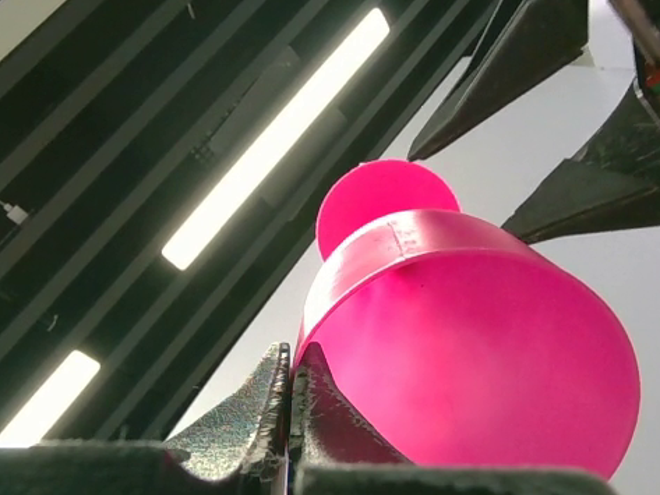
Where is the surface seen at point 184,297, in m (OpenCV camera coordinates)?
(-0.519, 0.180, 1.932)

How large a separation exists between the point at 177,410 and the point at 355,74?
1.465m

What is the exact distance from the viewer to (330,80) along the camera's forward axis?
2.077m

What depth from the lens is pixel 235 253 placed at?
6.659 feet

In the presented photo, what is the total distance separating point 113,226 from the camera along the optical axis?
1664 millimetres

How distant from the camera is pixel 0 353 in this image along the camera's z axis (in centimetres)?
153.5

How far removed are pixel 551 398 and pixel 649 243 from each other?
624 mm

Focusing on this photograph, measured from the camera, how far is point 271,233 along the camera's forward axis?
207.0cm

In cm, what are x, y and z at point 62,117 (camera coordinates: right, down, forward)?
(-74.1, -35.8, 150.1)

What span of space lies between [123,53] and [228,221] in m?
0.665

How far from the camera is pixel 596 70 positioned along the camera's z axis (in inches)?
36.65

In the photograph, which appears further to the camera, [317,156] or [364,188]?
[317,156]

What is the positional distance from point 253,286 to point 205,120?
2.149 ft

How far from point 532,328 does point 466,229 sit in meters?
0.046

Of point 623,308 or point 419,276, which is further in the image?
point 623,308

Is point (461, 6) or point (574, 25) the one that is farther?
point (461, 6)

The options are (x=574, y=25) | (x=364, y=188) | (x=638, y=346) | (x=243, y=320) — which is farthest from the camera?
(x=243, y=320)

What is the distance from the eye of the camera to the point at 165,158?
5.671 ft

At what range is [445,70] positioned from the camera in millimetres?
2468

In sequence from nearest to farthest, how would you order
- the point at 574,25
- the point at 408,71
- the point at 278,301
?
the point at 574,25 → the point at 278,301 → the point at 408,71

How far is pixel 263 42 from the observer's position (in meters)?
1.911

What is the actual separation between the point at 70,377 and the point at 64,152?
0.699 m

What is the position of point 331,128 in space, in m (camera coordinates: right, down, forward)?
(0.005, -0.470, 2.182)
